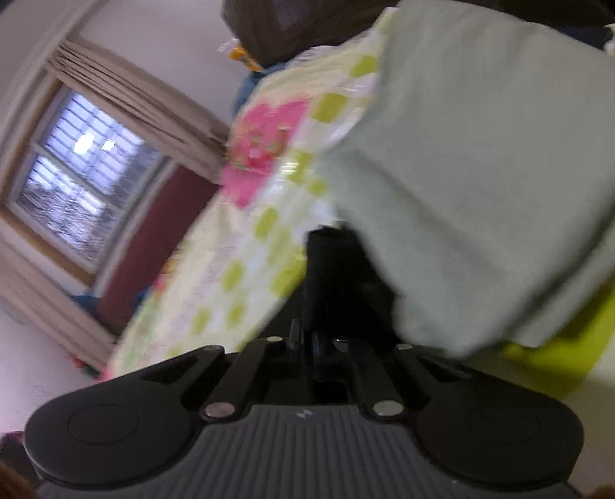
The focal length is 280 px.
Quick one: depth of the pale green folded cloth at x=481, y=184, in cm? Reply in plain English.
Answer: The estimated depth of the pale green folded cloth at x=481, y=184 from the camera is 11 centimetres.
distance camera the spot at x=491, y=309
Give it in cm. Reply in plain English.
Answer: The spot at x=491, y=309 sits 8 centimetres from the camera.
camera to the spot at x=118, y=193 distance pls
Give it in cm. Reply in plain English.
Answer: The range from the camera to the spot at x=118, y=193 is 209 centimetres.
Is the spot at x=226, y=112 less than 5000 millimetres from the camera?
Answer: yes
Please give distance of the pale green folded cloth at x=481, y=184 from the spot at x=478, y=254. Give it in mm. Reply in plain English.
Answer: The distance of the pale green folded cloth at x=481, y=184 from the spot at x=478, y=254 is about 37 millimetres.
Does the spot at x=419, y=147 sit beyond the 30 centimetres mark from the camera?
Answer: no
